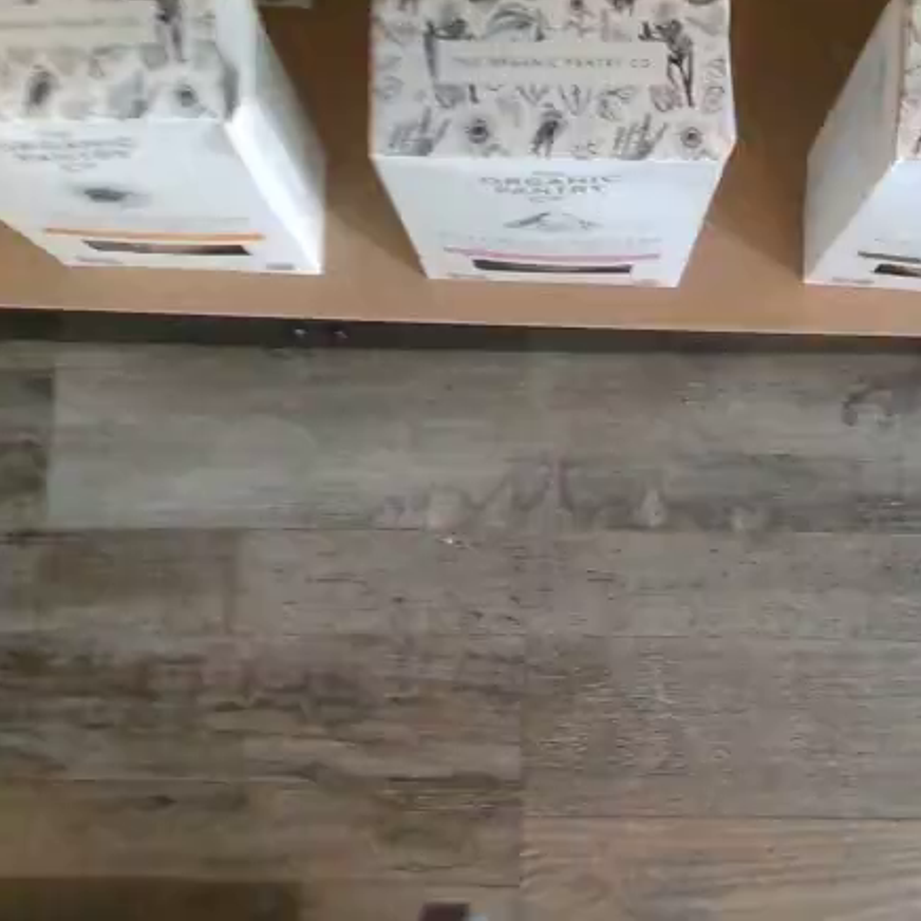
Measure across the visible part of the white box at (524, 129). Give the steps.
Real span ~ 12.1 cm
Opposite edges: (372, 127), (733, 132)
Span in the image = sqrt((733 - 372)**2 + (132 - 127)**2) = 361 px
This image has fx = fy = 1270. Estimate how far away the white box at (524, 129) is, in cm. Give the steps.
Distance = focal length * real span / span in the image = 1270 * 12.1 / 361 = 42.6 cm
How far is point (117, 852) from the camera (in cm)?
63.4
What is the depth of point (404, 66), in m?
0.427
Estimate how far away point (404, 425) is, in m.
0.667
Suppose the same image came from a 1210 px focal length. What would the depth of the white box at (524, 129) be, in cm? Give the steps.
Distance = focal length * real span / span in the image = 1210 * 12.1 / 361 = 40.6 cm
